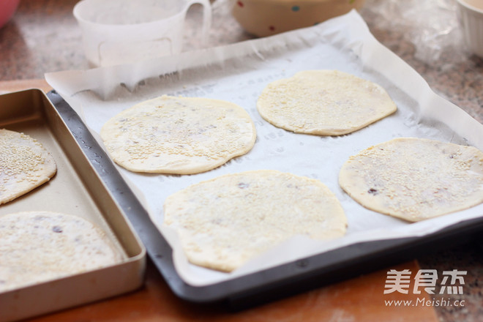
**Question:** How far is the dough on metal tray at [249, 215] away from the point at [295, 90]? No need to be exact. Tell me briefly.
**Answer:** ~211mm

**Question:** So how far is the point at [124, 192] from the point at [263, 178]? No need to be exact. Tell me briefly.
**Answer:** That's roughly 116mm.

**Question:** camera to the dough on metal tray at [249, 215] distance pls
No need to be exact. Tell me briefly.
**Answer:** 572mm from the camera.

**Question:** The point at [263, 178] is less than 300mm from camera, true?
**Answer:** no

